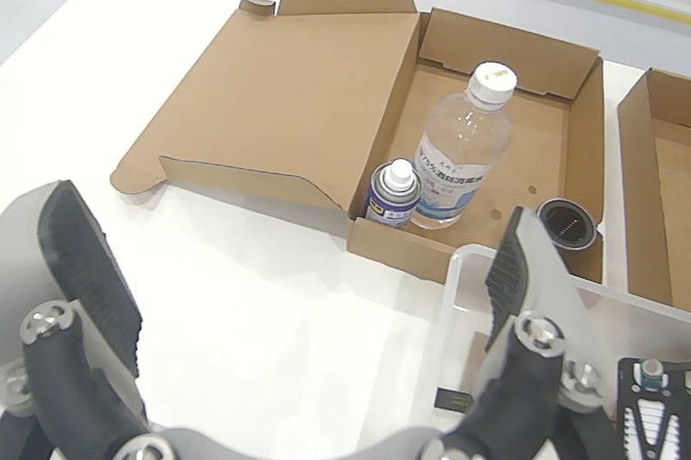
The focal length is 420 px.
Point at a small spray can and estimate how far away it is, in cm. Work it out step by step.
Location: (394, 186)
Opposite edges: (369, 186), (419, 196)
Span in the image = √((419 - 369)² + (196 - 186)²) = 51 px
True span ≈ 4.1 cm
Depth = focal length × true span / span in the image = 420 × 4.1 / 51 = 33.8 cm
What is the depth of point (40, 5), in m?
1.94
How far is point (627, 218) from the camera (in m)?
0.43
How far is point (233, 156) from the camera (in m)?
0.44
